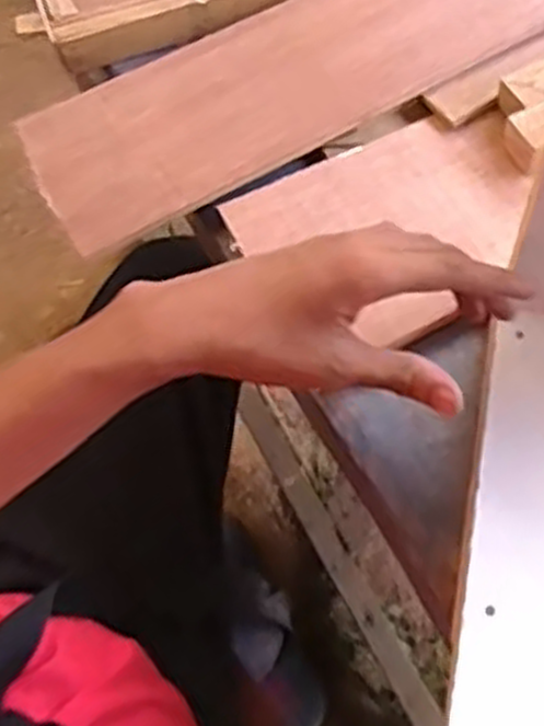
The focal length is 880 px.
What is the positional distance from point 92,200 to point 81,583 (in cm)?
26.2

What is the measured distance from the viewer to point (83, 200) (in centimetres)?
56.8

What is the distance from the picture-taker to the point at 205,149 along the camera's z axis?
0.568m

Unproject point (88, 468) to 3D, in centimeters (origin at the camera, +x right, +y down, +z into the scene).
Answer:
(-12.7, 7.0, 68.1)

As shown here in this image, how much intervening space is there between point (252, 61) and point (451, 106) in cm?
14.5

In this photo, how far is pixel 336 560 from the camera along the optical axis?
1.008 metres

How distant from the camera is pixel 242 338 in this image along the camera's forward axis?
400 mm

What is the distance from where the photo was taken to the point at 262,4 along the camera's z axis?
2.048 ft

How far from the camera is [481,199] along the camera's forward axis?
0.548m

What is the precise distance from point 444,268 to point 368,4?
12.18 inches

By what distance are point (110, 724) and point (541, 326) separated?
0.325 metres

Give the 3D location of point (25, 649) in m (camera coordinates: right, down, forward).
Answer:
(-0.131, 0.153, 0.549)

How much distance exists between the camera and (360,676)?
1044mm

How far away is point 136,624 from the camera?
0.652 m

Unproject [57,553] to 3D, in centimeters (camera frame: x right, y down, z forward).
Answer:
(-14.2, 12.4, 66.5)

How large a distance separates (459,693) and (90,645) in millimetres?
242

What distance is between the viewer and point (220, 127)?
576 millimetres
